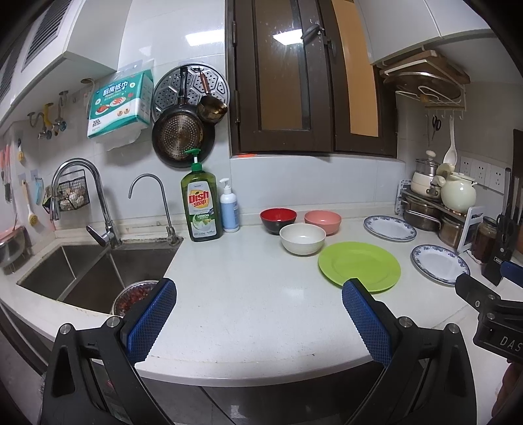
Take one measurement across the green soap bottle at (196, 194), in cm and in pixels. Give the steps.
Real size: about 10.5 cm
Opposite edges: (182, 197), (217, 192)
Apparent size = sqrt((217 - 182)^2 + (197 - 192)^2) = 35 px
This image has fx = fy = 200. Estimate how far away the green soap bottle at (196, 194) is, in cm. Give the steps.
Depth = focal length * real size / apparent size = 200 * 10.5 / 35 = 60.0 cm
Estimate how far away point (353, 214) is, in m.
0.74
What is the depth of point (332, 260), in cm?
47.0
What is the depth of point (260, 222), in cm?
72.6
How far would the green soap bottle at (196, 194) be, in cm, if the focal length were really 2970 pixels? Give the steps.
Depth = focal length * real size / apparent size = 2970 * 10.5 / 35 = 891.0 cm
